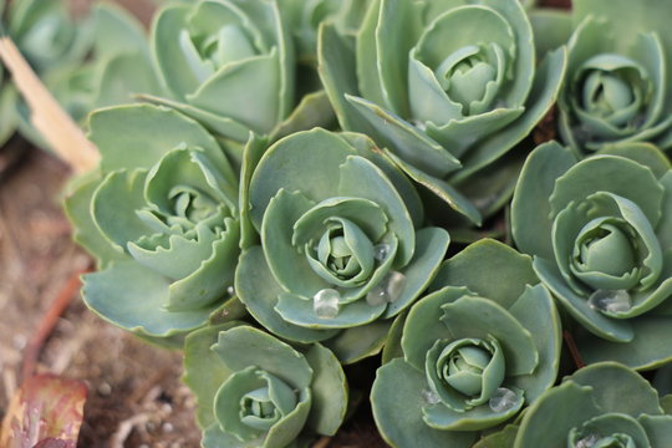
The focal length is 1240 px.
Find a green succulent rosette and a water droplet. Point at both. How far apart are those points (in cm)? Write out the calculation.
Green succulent rosette: pixel (156, 220), depth ≈ 24.4 cm
Water droplet: pixel (610, 300), depth ≈ 23.3 cm
Gap across the image ≈ 8.8 cm
Depth gap = 24.4 − 23.3 = 1.1 cm
Total distance = √(gap across the image² + depth gap²) = √(8.8² + 1.1²) = 8.9 cm
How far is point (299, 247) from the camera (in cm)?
23.7
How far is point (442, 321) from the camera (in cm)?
22.8
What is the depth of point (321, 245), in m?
0.232
